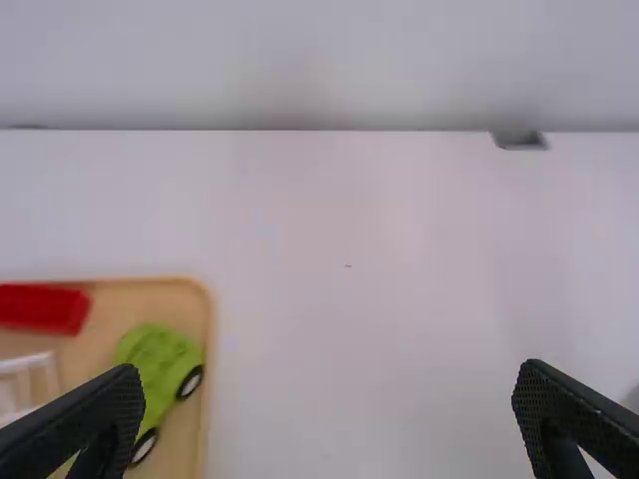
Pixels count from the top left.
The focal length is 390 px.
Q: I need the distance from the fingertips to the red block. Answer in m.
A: 0.298 metres
